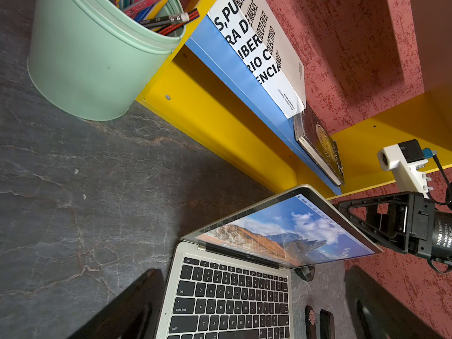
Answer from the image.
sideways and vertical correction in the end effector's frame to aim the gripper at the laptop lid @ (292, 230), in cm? The gripper should go 5.2 cm to the right and 9.7 cm down.
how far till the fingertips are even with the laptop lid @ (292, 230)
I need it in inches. About 5.2 in.
